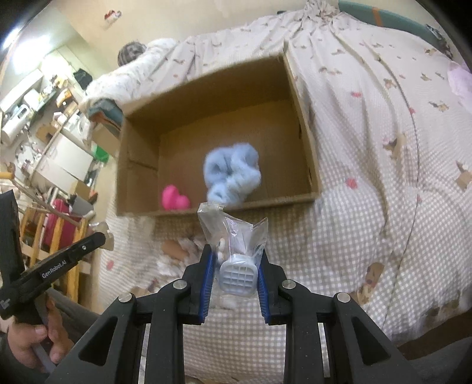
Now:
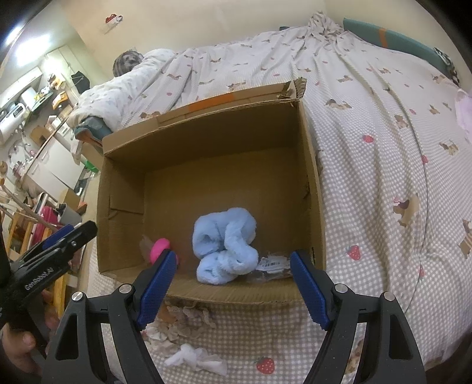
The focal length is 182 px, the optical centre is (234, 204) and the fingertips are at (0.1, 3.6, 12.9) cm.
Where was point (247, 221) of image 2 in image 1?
[250, 149]
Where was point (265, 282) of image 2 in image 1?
[268, 196]
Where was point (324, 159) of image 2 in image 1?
[317, 111]
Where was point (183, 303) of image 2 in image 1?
[195, 234]
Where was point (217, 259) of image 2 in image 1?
[225, 181]
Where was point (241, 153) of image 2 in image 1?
[243, 108]
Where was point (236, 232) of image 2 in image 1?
[240, 156]
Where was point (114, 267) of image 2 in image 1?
[131, 209]
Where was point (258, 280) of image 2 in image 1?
[262, 197]
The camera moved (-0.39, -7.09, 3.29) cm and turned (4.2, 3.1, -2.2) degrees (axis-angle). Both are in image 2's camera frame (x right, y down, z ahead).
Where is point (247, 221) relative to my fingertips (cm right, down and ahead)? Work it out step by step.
Match in image 1: (250, 149)
Lens distortion: small
With the camera's turn undone = (250, 149) rotated by (-4.2, -3.1, 2.2) degrees = (242, 164)
Disparity in y = 164 - 221 = -57 px
Pixels from centre = 164 - 204 = -40 px
Depth = (focal length × move down - pixels from centre × move ahead) / disparity = (182 × (-7.09) - (-40) × 3.29) / (-57) = (-1290.38 - (-131.6)) / (-57) = -1158.78 / (-57) = 20.3 cm
Right of the camera = (x - centre x) × depth / focal length = (247 - 234) × 20.3 / 182 = 1.5 cm
Down from the camera = (y - centre y) × depth / focal length = (221 - 204) × 20.3 / 182 = 1.9 cm
Offset = (right, down, depth) - fingertips = (1.5, 1.9, 20.3) - (0.1, 3.6, 12.9) = (1.4, -1.7, 7.4) cm
Is that point where the fingertips would close? no
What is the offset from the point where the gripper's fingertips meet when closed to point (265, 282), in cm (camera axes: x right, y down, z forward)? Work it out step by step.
Match in image 1: (268, 196)
Lens distortion: too large to triangulate
Depth by eye ≈ 18.4 cm
Right of the camera ≈ 3.4 cm
Down from the camera ≈ 8.5 cm
Offset = (right, down, depth) - fingertips = (3.4, 8.5, 18.4) - (0.1, 3.6, 12.9) = (3.3, 4.9, 5.5) cm
Is that point where the fingertips would close? no
